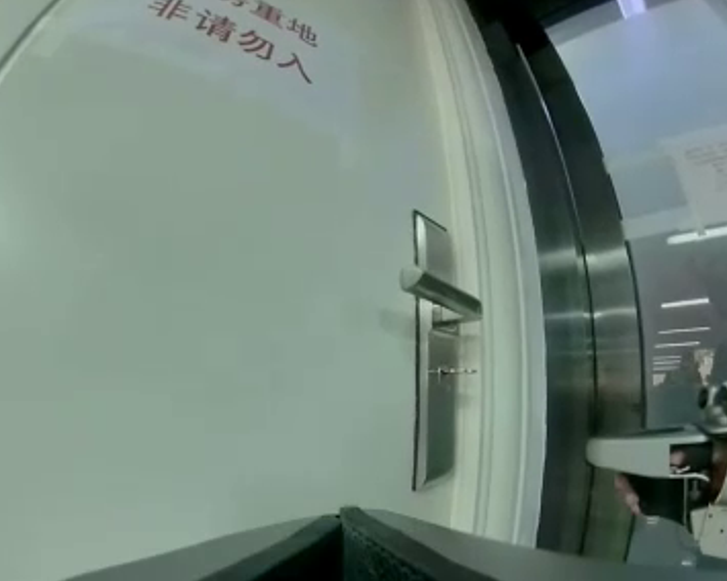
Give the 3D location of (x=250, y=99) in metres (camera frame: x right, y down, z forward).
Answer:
(-0.101, -0.186, 0.272)

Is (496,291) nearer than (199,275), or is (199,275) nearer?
(199,275)

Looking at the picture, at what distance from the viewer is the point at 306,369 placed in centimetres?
24.0

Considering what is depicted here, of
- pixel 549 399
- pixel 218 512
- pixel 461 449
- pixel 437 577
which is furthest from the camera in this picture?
pixel 549 399

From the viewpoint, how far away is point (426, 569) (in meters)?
0.054

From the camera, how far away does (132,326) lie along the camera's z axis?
163 millimetres

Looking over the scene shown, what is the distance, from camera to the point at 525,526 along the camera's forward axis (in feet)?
1.326

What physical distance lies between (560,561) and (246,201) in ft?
0.913

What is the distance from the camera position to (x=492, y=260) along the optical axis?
44.4cm

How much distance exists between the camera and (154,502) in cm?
13.6

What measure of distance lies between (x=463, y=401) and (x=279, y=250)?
0.286 m

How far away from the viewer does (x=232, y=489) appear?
0.563 ft

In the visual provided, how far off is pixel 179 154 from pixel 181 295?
11.3 cm

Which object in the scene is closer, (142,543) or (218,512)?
(142,543)

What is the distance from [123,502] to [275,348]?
150 millimetres

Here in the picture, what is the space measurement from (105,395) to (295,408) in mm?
136

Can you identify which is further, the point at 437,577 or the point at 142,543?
the point at 142,543

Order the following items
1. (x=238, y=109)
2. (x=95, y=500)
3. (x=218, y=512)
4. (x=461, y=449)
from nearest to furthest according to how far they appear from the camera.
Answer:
(x=95, y=500) → (x=218, y=512) → (x=238, y=109) → (x=461, y=449)

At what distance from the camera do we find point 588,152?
0.747 meters

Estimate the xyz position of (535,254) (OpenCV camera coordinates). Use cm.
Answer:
(37.4, -9.0, 64.8)

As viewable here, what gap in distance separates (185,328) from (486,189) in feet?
1.549

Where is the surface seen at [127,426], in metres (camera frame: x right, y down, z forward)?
(-0.143, 0.076, 0.143)

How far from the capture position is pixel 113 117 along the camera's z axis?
0.183m
